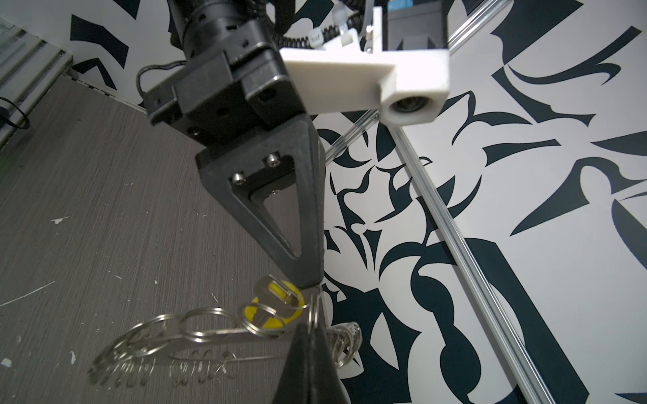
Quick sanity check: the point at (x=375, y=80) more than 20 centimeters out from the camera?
no
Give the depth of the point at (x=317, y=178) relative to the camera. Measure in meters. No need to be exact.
0.12
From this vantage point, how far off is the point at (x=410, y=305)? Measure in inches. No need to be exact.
21
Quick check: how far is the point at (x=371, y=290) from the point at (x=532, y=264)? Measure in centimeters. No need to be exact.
34
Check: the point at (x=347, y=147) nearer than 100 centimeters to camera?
yes
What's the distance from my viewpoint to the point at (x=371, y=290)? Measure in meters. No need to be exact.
0.63
